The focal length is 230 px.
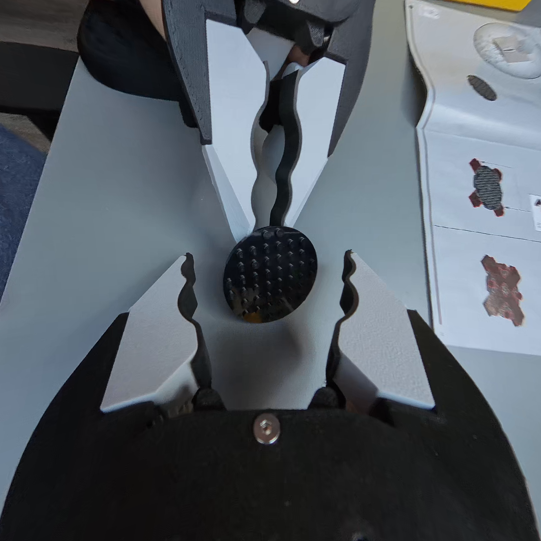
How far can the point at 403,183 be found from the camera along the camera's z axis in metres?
0.20

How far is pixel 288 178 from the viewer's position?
12.2cm

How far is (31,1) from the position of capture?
1.12 m

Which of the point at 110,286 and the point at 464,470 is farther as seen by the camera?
the point at 110,286

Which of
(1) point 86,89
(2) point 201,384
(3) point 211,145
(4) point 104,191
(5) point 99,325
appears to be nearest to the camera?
(2) point 201,384

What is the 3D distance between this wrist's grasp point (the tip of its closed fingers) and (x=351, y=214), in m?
0.08

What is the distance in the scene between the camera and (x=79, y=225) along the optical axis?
15.9 centimetres

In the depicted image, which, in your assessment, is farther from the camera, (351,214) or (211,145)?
(351,214)

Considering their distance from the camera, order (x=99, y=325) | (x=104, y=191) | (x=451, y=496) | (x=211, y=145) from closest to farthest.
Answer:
(x=451, y=496) < (x=211, y=145) < (x=99, y=325) < (x=104, y=191)

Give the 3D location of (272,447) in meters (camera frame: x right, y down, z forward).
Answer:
(0.000, 0.037, 0.047)

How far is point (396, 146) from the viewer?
0.681 feet

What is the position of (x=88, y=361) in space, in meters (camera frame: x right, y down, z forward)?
(-0.055, 0.028, 0.069)

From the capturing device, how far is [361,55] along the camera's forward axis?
0.361 feet

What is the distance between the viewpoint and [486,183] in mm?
206

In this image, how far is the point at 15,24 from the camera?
42.34 inches

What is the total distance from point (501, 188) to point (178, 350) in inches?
11.52

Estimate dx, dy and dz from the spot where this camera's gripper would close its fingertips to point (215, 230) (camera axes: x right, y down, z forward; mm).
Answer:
(-39, -17, 16)

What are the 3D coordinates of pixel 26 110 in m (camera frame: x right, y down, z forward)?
(-0.291, -0.191, 0.271)

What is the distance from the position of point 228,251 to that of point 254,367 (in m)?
0.08

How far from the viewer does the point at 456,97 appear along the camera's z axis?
21.0cm

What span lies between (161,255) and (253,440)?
0.14 metres

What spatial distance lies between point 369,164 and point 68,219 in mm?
238

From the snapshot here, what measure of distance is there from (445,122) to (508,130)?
2.45 inches

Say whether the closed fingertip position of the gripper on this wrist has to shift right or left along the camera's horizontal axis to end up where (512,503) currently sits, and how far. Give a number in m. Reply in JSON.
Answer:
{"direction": "right", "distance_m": 0.047}

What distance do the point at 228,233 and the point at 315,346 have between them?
0.333 ft

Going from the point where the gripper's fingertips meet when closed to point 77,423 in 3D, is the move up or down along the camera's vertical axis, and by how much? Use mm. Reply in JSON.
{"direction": "down", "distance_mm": 50}

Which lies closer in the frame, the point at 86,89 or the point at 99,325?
the point at 99,325
